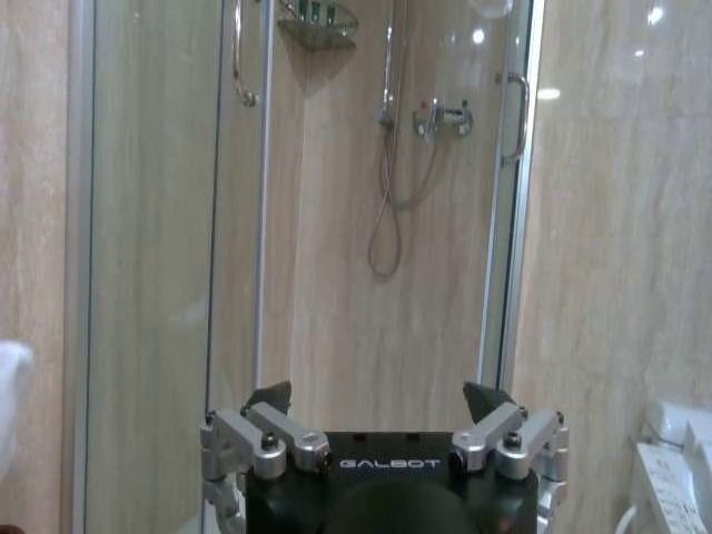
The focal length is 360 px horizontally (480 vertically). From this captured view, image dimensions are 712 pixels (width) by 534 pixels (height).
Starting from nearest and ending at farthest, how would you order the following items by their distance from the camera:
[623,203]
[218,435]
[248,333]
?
[218,435], [248,333], [623,203]

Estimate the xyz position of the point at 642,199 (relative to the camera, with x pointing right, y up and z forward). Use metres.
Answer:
(0.803, 0.152, 1.027)

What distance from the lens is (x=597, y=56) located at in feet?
3.54

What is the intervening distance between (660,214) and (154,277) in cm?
127.5

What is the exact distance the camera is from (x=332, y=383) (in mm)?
1474

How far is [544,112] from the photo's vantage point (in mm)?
1137

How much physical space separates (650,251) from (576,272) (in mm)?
184

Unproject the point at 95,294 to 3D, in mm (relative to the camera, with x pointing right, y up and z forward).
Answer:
(-579, -38, 785)

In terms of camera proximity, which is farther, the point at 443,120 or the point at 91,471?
the point at 443,120

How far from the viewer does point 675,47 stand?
39.34 inches

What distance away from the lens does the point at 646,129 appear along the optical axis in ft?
3.36

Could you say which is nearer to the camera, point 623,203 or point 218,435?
point 218,435

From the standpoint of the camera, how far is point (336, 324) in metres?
1.47

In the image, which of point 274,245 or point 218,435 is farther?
point 274,245

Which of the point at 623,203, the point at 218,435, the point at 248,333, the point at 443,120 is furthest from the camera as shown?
the point at 443,120

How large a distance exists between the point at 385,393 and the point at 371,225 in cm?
48.3

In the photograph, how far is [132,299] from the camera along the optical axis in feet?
2.38

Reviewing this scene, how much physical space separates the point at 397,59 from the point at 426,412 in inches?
38.64

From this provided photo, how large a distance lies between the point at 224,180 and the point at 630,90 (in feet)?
3.71

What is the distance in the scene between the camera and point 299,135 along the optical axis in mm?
1506

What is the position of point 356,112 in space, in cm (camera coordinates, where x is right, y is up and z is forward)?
(-1.4, 46.8, 143.2)

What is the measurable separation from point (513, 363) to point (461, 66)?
0.78 m

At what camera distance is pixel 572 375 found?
3.608 ft
